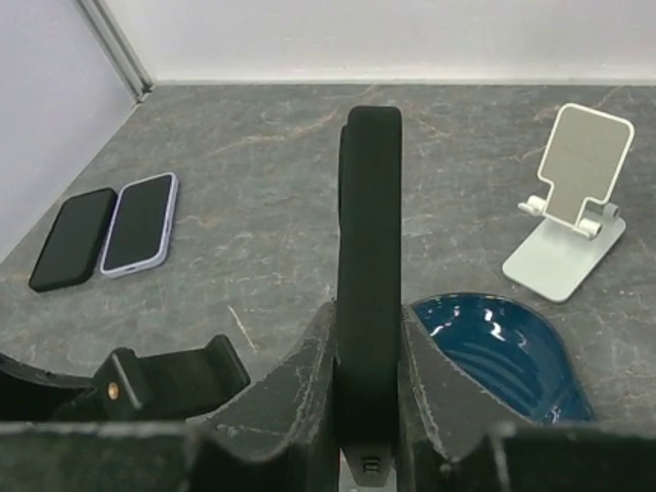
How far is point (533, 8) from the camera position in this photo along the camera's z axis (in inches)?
25.81

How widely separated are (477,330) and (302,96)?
462 mm

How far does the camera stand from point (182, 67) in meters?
0.95

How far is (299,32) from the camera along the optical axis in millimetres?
809

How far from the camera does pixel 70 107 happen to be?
908 mm

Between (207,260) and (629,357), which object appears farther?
(207,260)

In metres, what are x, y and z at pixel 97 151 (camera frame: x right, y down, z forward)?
(-0.331, -0.138, 0.882)

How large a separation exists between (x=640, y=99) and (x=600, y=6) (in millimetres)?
111

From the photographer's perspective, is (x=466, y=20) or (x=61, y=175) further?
(x=61, y=175)

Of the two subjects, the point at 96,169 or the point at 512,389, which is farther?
the point at 96,169

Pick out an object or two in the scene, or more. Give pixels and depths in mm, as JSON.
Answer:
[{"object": "black phone", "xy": [371, 251], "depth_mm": 113}]

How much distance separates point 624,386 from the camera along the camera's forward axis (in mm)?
427

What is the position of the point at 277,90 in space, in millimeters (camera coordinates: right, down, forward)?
(-70, -220, 843)

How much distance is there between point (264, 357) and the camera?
21.49 inches

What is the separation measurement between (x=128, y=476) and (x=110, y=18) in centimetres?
100.8

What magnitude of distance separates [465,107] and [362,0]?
7.48 inches

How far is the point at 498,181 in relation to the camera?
603 millimetres

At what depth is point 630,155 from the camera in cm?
57.2
